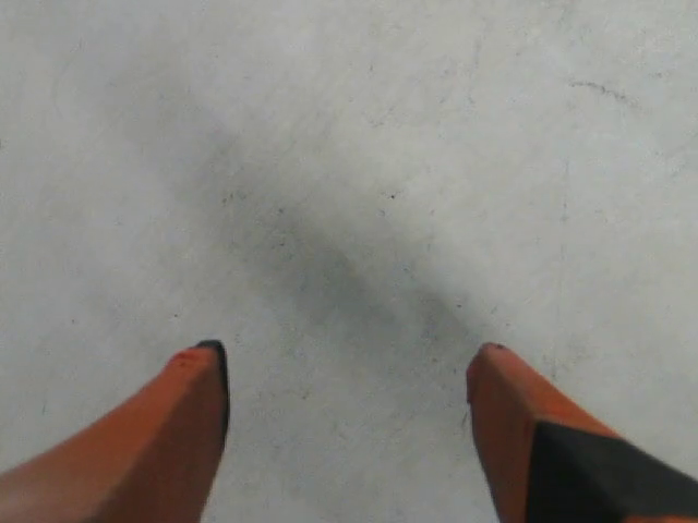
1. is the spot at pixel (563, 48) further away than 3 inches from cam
Yes.
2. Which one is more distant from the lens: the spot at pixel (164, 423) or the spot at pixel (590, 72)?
The spot at pixel (590, 72).
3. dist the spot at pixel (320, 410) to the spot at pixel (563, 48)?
6.4 inches.
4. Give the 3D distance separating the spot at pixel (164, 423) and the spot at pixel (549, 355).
5.8 inches.
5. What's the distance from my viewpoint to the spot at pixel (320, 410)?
8.8 inches.
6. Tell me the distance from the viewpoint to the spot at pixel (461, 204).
7.6 inches.
